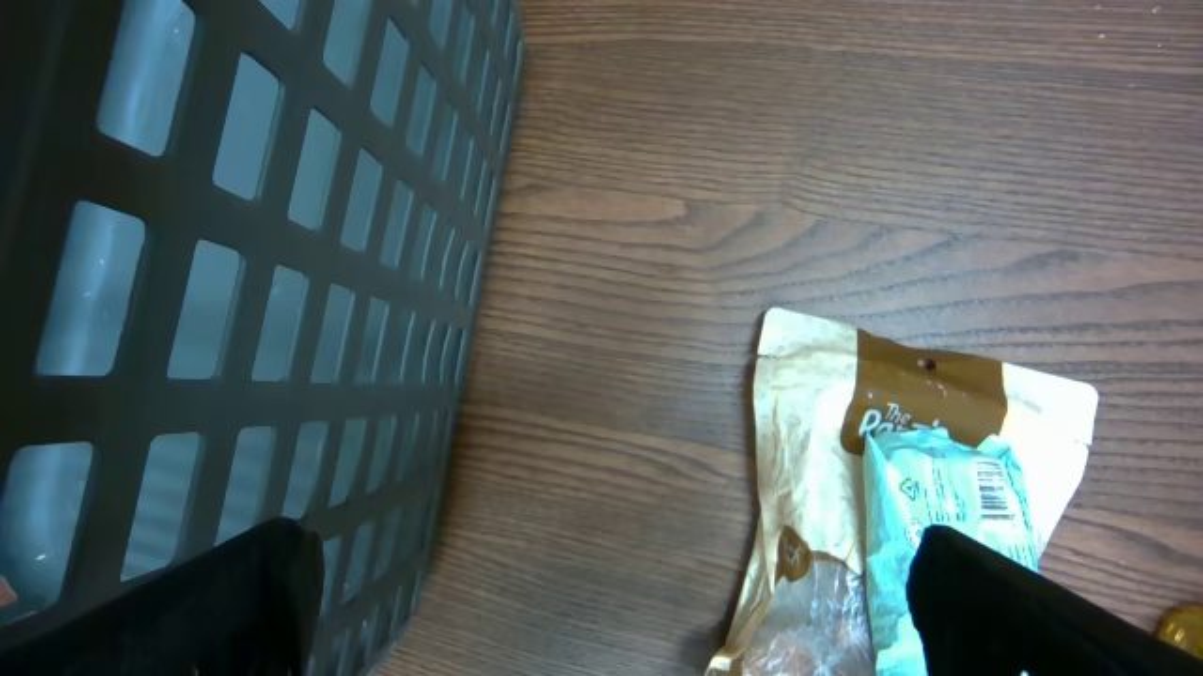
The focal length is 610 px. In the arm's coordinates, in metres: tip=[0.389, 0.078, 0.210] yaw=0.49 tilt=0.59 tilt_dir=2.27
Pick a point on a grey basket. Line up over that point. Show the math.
Grey basket: pixel (282, 282)
Spot straight below the gripper: (661, 459)
Gap right in the picture: about -0.076 m
Gap up in the picture: about 0.051 m
Picture right, in the arm's axes = (cos(yaw), sin(yaw)) = (cos(0.49), sin(0.49)) = (0.882, 0.471)
Picture up, in the arm's axes = (-sin(yaw), cos(yaw)) = (-0.471, 0.882)
Move = gap right * picture right + gap up * picture up = -0.076 * (0.882, 0.471) + 0.051 * (-0.471, 0.882) = (-0.091, 0.009) m
New position = tip + move = (0.389, 0.078) + (-0.091, 0.009) = (0.298, 0.087) m
Distance to move = sqrt((-0.091)^2 + 0.009^2) = 0.091 m
Lined up before moving (within 0.02 m)? 0.091 >= 0.02, so no
